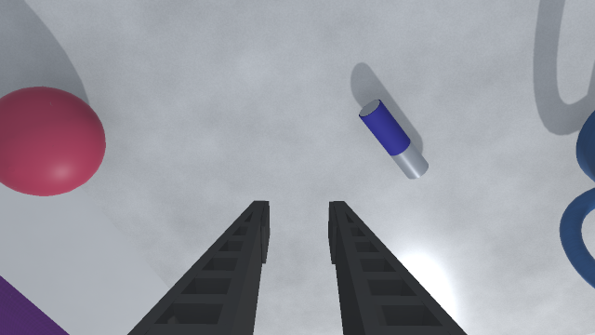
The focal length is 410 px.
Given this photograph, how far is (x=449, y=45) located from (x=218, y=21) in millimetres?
119

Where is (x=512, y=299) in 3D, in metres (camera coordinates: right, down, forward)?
(0.157, 0.096, 0.301)

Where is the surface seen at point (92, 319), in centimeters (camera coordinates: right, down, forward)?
(-16.5, 12.2, 33.1)

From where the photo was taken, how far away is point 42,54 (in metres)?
0.221

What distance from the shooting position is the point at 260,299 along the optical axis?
1.015 ft

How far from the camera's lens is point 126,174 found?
0.258 m

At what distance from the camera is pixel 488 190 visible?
25.5cm

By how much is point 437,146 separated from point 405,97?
37mm

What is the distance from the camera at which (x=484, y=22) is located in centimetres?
20.6

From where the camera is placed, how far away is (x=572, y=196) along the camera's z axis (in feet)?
0.837

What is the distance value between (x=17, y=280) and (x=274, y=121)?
0.789ft

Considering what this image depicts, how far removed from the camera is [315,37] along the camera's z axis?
8.35 inches

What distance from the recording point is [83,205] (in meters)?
0.274

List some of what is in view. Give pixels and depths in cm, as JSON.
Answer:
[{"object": "battery", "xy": [393, 139], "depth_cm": 22.4}, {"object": "ball", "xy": [48, 141], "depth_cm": 19.2}]

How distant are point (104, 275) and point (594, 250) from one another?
13.56 inches

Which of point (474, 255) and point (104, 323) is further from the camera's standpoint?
point (104, 323)

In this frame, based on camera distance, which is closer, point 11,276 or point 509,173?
point 509,173

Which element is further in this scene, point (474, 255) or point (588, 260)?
point (474, 255)
